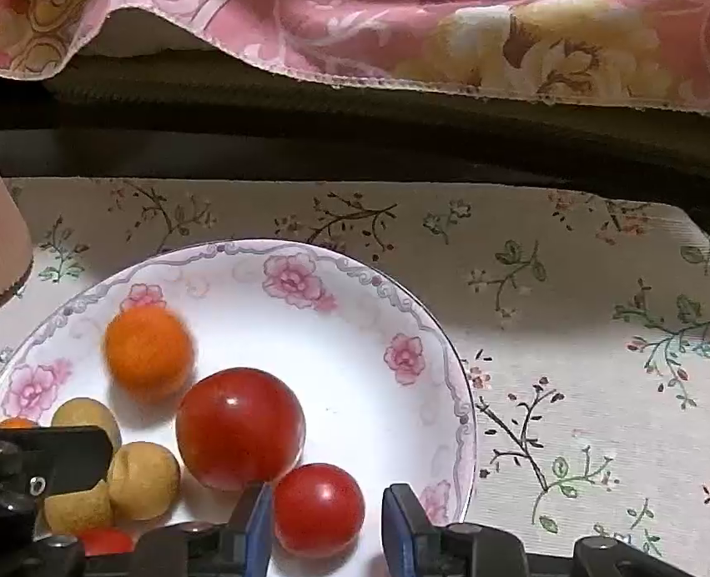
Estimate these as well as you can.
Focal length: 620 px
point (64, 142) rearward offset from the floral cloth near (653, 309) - 7.6 cm
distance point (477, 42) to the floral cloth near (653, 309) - 12.8 cm
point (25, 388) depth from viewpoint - 21.9 cm
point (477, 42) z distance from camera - 19.3 cm
